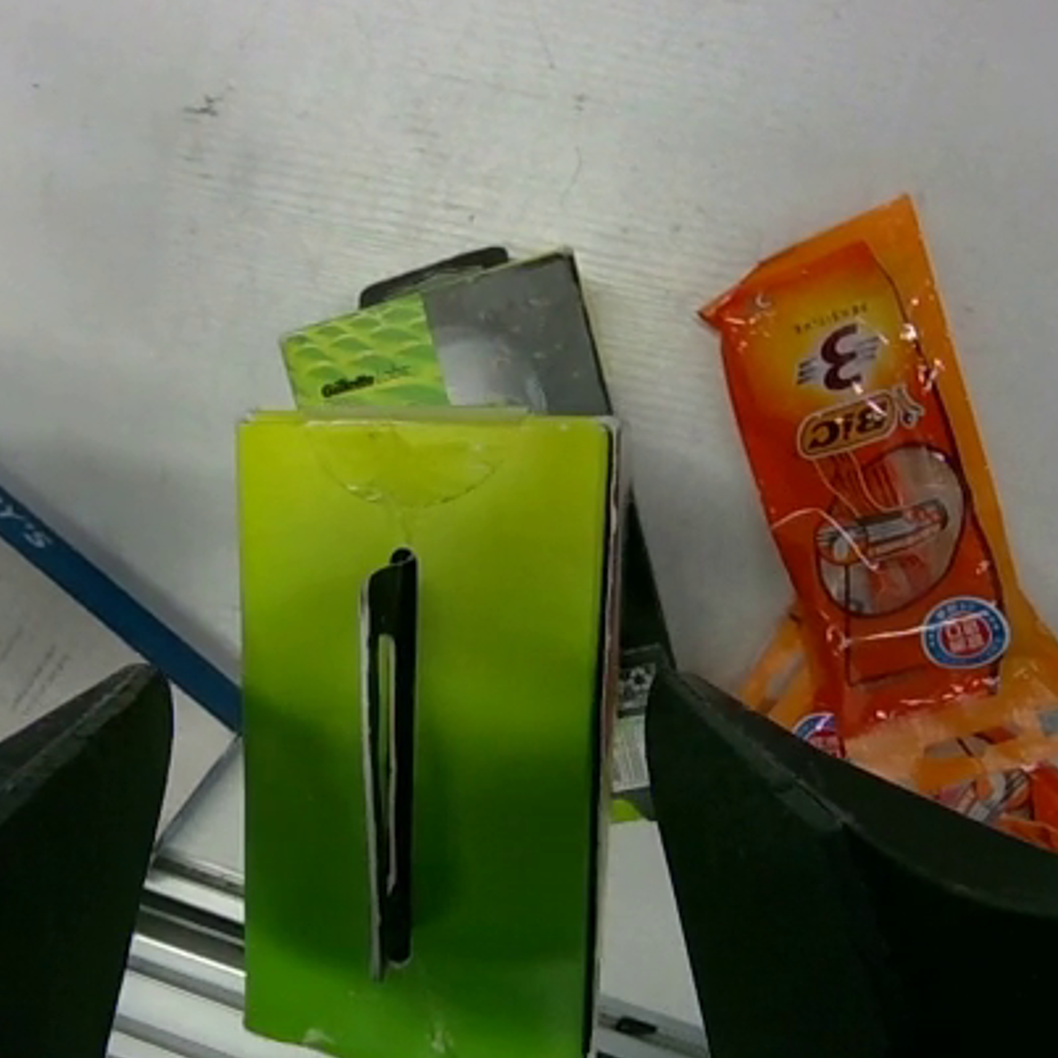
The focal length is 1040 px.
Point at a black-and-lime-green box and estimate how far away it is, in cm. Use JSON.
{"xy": [432, 548], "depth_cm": 14.4}
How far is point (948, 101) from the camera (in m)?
0.334
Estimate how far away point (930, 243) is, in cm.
34.0
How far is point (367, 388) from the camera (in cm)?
32.8
